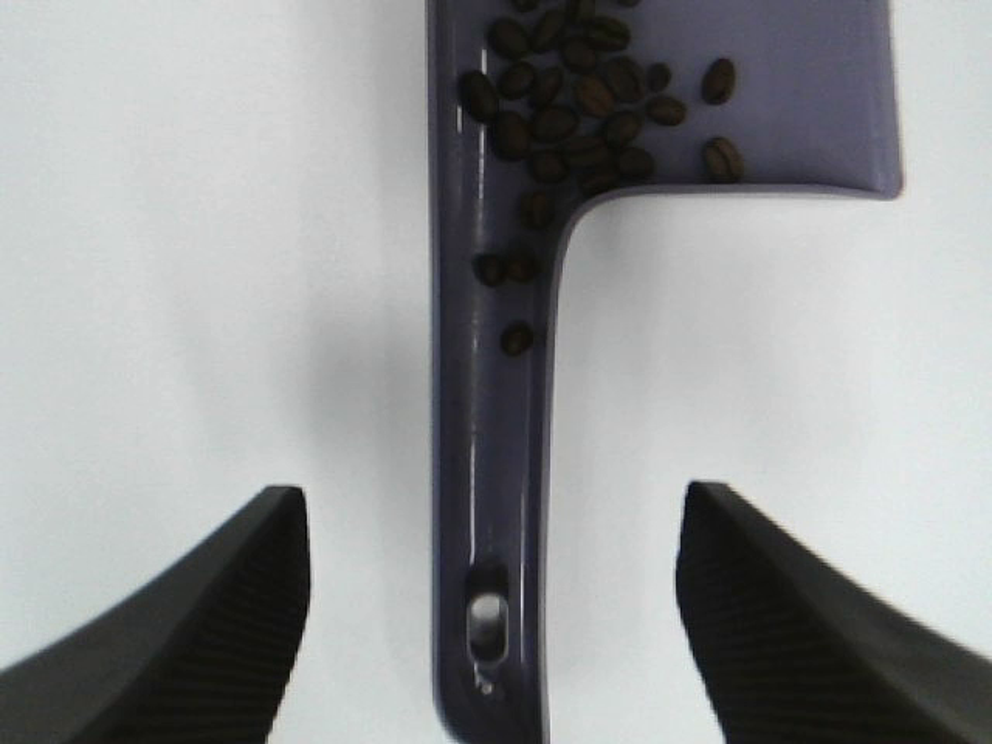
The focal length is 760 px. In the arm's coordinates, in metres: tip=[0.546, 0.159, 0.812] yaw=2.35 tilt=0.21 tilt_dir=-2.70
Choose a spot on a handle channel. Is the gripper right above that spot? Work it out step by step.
Handle channel: at (489, 467)
Where the gripper would land: (464, 402)
Error right in the image: about 0.006 m
Error up in the image: about -0.018 m
Image right, in the arm's axes = (cos(yaw), sin(yaw)) = (cos(2.35), sin(2.35)) = (-0.703, 0.711)
Image up, in the arm's axes = (-sin(yaw), cos(yaw)) = (-0.711, -0.703)
Move = error right * image right + error up * image up = 0.006 * (-0.703, 0.711) + (-0.018) * (-0.711, -0.703) = (0.009, 0.017) m
Goal = tip + move = (0.546, 0.159) + (0.009, 0.017) = (0.555, 0.176) m
Distance to move = sqrt(0.009^2 + 0.017^2) = 0.019 m
Lined up (within 0.02 m)? 0.019 < 0.02, so yes
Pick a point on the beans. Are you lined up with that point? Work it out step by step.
Beans: at (591, 93)
Where the gripper would land: (464, 402)
Error right in the image: about 0.029 m
Error up in the image: about 0.079 m
Image right, in the arm's axes = (cos(yaw), sin(yaw)) = (cos(2.35), sin(2.35)) = (-0.703, 0.711)
Image up, in the arm's axes = (-sin(yaw), cos(yaw)) = (-0.711, -0.703)
Move = error right * image right + error up * image up = 0.029 * (-0.703, 0.711) + 0.079 * (-0.711, -0.703) = (-0.077, -0.035) m
Goal = tip + move = (0.546, 0.159) + (-0.077, -0.035) = (0.469, 0.124) m
Distance to move = sqrt((-0.077)^2 + (-0.035)^2) = 0.085 m
Lined up (within 0.02 m)? 0.085 >= 0.02, so no
